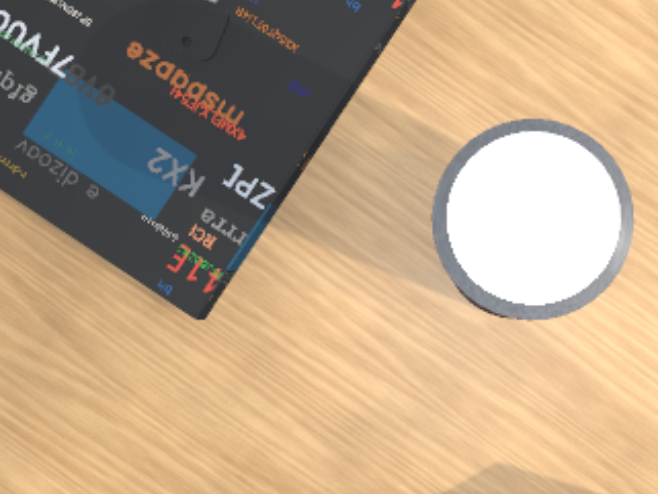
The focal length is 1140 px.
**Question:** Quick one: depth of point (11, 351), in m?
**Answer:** 0.446m

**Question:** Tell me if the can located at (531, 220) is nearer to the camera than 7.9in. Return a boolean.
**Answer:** False

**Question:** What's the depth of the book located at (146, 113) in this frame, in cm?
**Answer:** 42.9cm

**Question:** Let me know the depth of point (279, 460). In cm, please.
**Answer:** 43.0cm

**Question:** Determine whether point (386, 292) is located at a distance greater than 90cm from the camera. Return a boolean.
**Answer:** False

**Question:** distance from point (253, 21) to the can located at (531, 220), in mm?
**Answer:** 174mm

